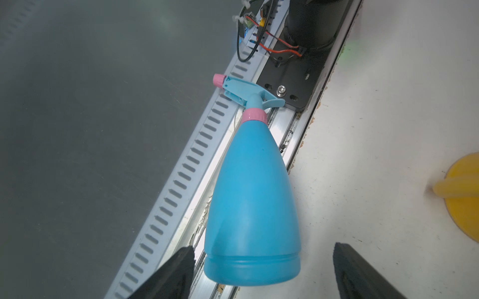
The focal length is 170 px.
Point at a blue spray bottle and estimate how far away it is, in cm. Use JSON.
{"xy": [238, 265], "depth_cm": 10.9}
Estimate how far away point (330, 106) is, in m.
0.21
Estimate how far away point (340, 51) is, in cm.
22.7
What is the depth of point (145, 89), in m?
0.23
